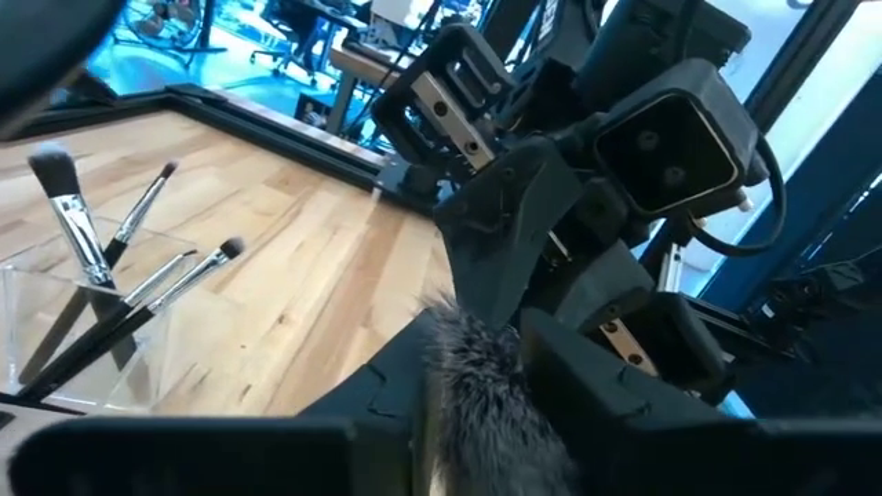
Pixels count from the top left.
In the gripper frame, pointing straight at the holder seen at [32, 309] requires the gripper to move down.
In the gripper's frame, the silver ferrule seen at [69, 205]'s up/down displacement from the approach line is 0.2 centimetres up.
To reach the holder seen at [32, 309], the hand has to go left.
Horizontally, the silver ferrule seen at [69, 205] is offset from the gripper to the left.
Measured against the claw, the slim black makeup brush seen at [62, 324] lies left.
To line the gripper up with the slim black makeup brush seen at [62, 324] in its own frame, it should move 21.0 centimetres left and 5.9 centimetres down.
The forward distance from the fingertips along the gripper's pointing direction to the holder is 11.2 centimetres.
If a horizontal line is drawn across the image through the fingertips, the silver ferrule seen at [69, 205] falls above it.
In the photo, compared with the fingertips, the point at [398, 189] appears higher.
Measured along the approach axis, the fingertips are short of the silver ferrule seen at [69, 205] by 11.9 centimetres.
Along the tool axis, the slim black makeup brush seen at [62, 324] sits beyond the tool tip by 10.7 centimetres.
